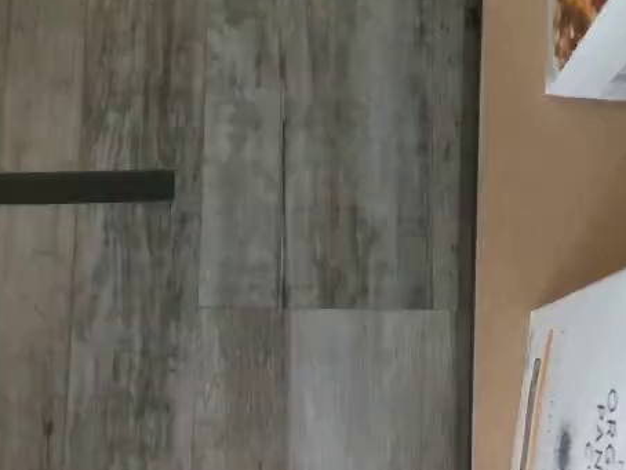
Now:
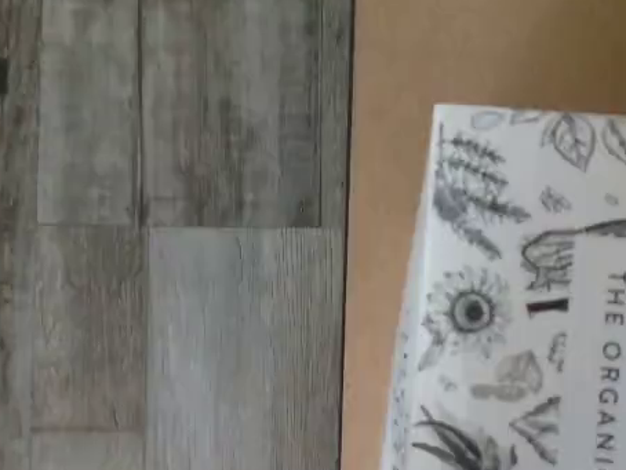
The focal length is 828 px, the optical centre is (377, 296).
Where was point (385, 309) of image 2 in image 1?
[507, 380]
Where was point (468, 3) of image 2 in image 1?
[569, 139]
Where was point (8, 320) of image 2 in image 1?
[173, 386]
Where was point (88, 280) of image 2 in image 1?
[240, 353]
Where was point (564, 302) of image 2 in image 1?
out of view
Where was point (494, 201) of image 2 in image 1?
out of view
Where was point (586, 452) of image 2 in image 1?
out of view
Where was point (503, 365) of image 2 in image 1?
out of view
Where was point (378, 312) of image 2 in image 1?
[501, 382]
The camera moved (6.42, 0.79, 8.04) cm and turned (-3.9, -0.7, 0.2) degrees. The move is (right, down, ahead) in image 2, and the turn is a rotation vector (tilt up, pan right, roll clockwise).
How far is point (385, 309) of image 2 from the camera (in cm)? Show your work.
Same point in image 1: (507, 380)
Lens distortion: small
Without the rotation = (507, 380) rotated by (3.9, 0.7, -0.2) degrees = (517, 323)
Disparity in x = 517 - 385 = 132 px
Pixels from centre = 517 - 377 = 140 px
Depth = (focal length * move right - pixels from centre * move ahead) / disparity = (828 * 6.42 - 140 * 8.04) / 132 = (5315.76 - 1125.6) / 132 = 4190.16 / 132 = 31.7 cm
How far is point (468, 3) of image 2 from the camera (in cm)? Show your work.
Same point in image 1: (569, 139)
Lens distortion: small
Without the rotation = (569, 139) rotated by (3.9, 0.7, -0.2) degrees = (582, 78)
Disparity in x = 582 - 468 = 114 px
Pixels from centre = 582 - 377 = 205 px
Depth = (focal length * move right - pixels from centre * move ahead) / disparity = (828 * 6.42 - 205 * 8.04) / 114 = (5315.76 - 1648.2) / 114 = 3667.56 / 114 = 32.2 cm
